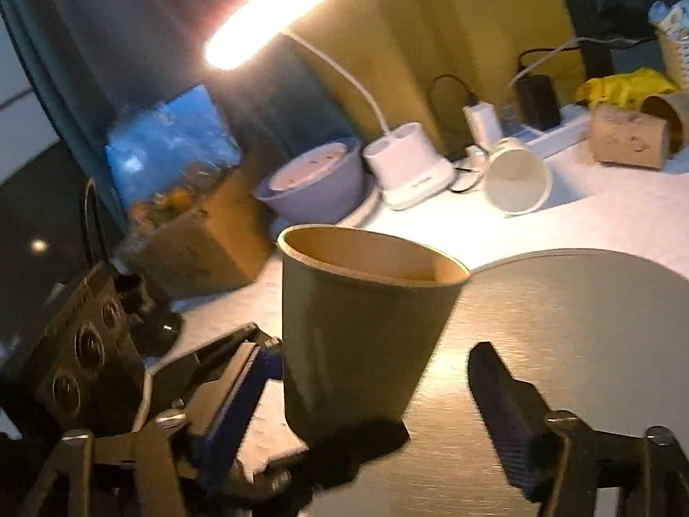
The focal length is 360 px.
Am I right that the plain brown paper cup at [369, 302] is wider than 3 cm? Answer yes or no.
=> Yes
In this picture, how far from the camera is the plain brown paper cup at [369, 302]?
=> From the lens, the plain brown paper cup at [369, 302] is about 10.1 cm away.
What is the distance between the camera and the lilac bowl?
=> The depth at the lilac bowl is 46.7 cm.
